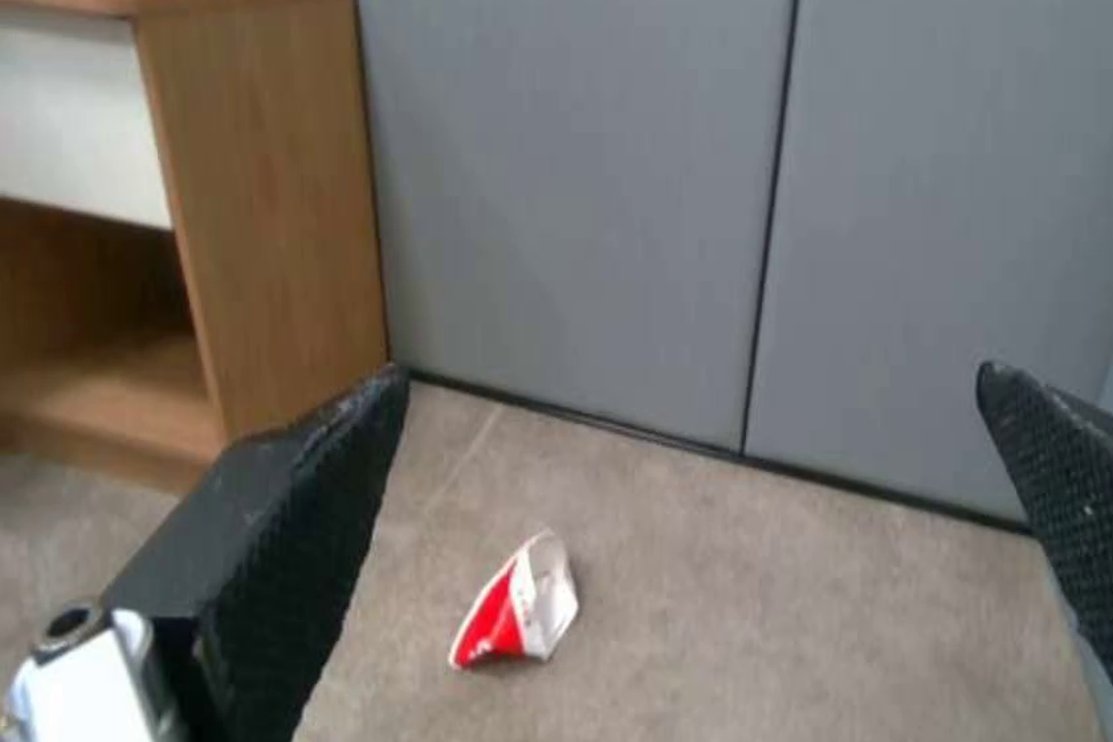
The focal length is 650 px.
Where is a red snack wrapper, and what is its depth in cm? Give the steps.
Location: (522, 612)
Opposite edges: (484, 587), (560, 637)
Size in pixels = sqrt((560 - 484)^2 + (637 - 587)^2) = 91 px
True size ≈ 8.9 cm
Depth = focal length * true size / size in pixels = 650 * 8.9 / 91 = 63.6 cm
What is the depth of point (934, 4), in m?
0.657
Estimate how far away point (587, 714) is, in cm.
60.7
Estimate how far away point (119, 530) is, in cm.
75.2
